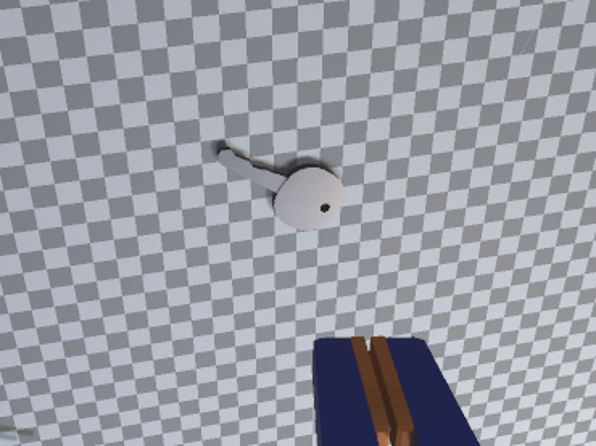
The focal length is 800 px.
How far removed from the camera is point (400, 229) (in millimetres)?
340

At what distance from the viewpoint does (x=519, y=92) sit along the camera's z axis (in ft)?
1.054

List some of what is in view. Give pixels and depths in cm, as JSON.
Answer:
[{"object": "key", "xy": [293, 190], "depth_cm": 31.2}]

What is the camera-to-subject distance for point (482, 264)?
363mm

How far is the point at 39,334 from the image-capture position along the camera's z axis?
0.318 m

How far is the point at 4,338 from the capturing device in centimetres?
31.4

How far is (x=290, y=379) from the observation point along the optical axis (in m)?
0.368

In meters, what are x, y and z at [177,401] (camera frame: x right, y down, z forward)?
(-0.054, 0.081, 0.357)

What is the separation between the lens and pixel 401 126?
31.5 cm

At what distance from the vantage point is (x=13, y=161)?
0.277 m
